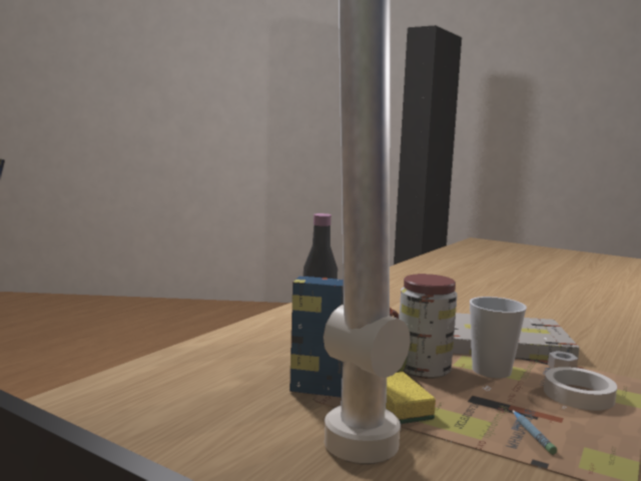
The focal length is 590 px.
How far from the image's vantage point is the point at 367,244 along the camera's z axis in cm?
63.2

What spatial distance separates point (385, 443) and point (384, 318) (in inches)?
5.61

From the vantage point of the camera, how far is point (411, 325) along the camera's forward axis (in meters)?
0.900

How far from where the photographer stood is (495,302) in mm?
970

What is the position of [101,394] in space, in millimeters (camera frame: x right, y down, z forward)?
(-303, 213, 820)

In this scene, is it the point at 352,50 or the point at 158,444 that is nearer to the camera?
the point at 352,50

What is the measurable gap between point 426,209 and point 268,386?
1.784 m

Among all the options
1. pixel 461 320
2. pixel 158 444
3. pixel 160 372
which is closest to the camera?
pixel 158 444

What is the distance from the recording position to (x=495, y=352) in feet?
2.981

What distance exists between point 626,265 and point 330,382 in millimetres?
1394

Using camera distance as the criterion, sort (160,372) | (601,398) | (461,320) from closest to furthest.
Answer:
(601,398), (160,372), (461,320)

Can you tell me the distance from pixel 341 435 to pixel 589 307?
0.907 metres

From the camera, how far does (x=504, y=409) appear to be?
81.4cm

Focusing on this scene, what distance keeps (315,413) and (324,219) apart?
337 millimetres

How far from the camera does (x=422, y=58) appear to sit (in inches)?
95.89

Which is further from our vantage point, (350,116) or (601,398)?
(601,398)

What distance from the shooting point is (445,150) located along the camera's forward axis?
8.635 feet

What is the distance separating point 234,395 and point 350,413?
0.715 ft

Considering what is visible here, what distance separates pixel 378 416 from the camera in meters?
0.680

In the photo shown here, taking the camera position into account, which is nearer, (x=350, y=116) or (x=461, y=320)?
(x=350, y=116)

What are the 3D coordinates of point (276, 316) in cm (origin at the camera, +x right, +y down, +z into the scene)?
(-8.8, 15.4, 120.1)

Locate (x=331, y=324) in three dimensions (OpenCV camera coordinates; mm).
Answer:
(12, 97, 683)

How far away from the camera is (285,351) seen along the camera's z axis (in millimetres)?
1009
